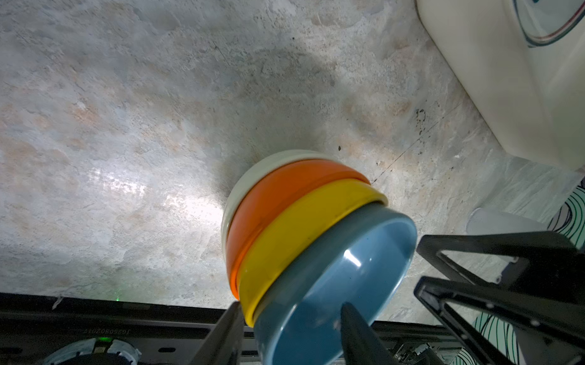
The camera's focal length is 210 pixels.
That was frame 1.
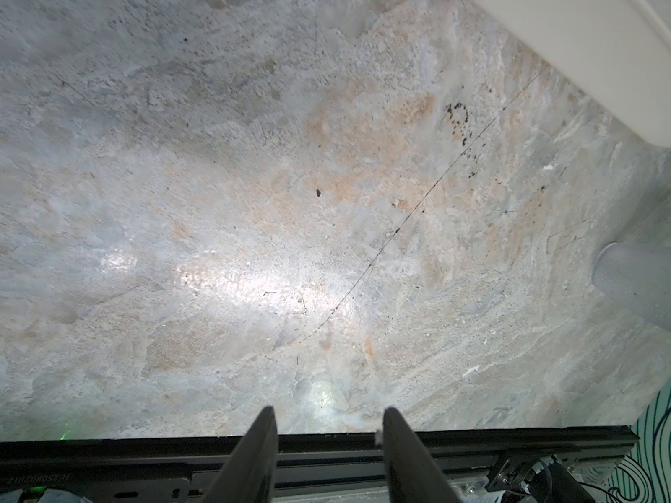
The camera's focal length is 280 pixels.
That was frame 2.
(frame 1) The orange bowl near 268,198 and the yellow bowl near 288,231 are 2.3 cm apart.
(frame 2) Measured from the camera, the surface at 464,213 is 23.7 cm away.
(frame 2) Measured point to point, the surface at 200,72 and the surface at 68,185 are 8.8 cm apart.
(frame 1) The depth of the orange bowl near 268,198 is 11.8 cm.
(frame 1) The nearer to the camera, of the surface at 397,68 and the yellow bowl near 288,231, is the yellow bowl near 288,231.
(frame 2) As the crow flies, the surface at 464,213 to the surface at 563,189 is 10.8 cm.
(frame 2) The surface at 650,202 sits 31.3 cm from the camera.
